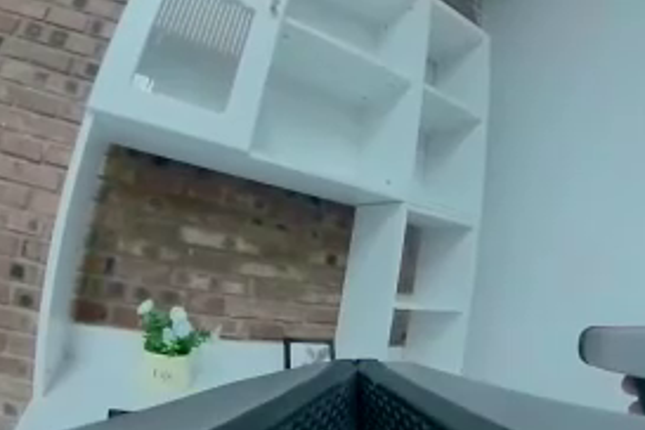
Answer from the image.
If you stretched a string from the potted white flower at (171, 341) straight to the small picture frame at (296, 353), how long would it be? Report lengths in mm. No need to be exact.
~366 millimetres

